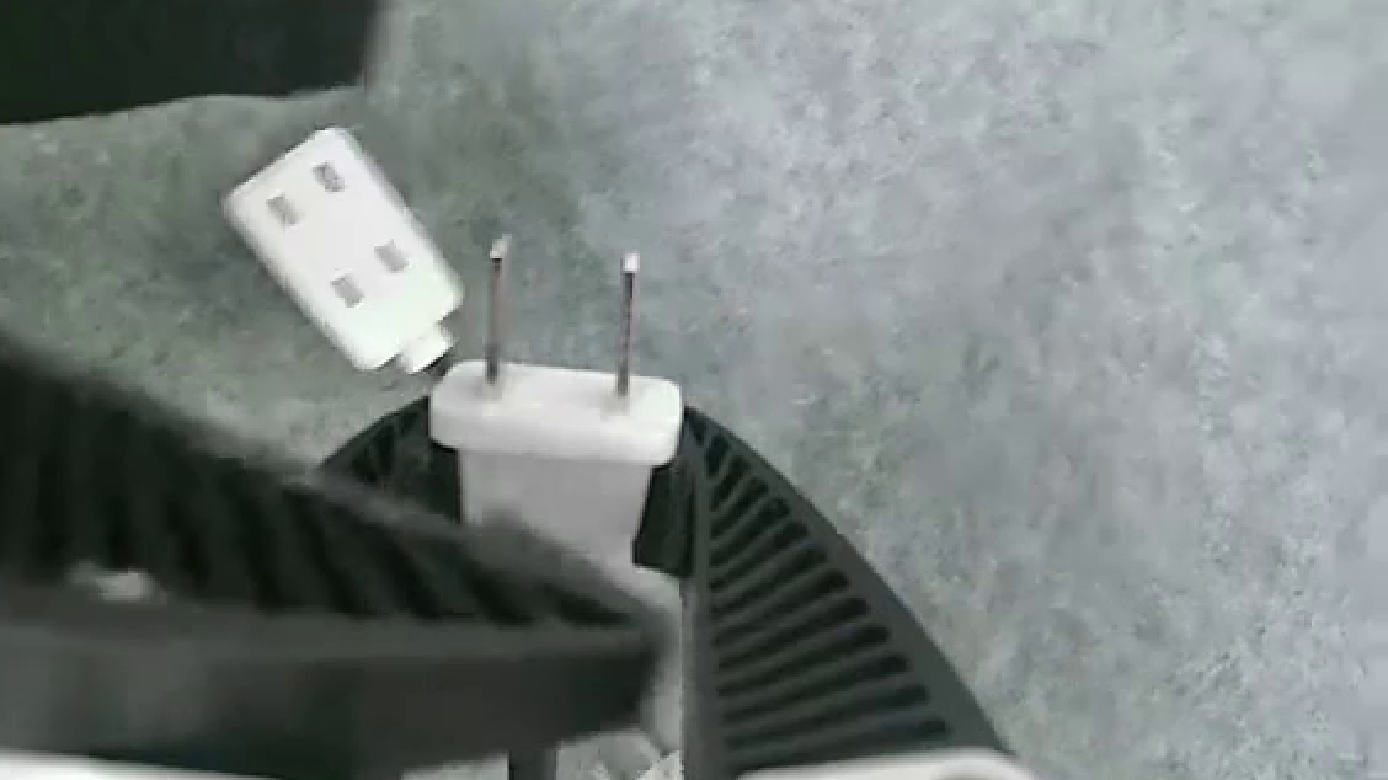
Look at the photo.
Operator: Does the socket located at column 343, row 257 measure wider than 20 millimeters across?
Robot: yes
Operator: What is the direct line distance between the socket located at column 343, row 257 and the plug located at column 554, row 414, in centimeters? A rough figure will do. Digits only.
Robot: 14
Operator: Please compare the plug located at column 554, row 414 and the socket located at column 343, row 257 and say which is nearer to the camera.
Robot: plug
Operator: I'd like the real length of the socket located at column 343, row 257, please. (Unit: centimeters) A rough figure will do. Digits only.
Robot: 6
